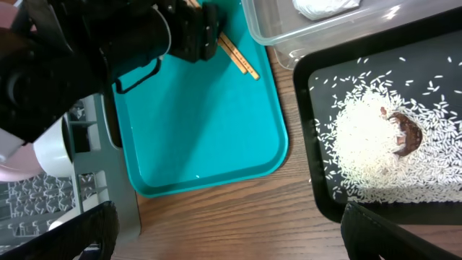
how far forward must the claw go to be level with the black tray at (434, 213)
Give it in centimeters. No need to be exact. Say it as you would aloud.
eleven centimetres
Can you tell me the distance from the gripper's fingers to the teal tray at (204, 133)? Give it in centimeters. No need to be exact. Say it as you would aloud.
twenty-eight centimetres
Does the black tray at (434, 213) appear on the left or right relative to the tool tip?
right
